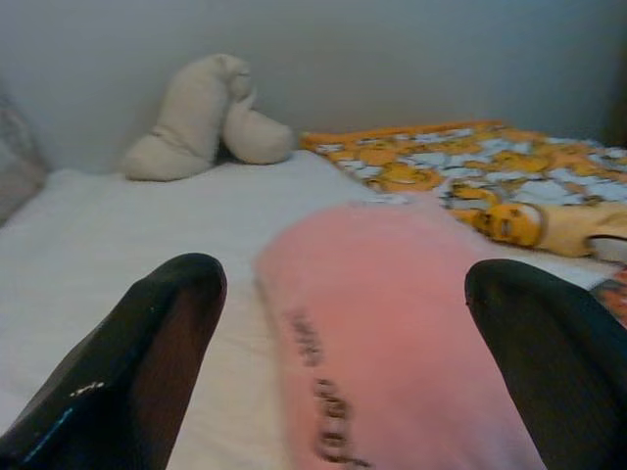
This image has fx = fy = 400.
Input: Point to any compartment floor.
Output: I don't see any compartment floor in this image.
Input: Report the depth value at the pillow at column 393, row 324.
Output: About 273 mm from the camera.
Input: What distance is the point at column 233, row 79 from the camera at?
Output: 1090 mm from the camera.
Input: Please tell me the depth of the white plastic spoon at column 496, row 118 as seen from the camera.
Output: I can't see the white plastic spoon here.
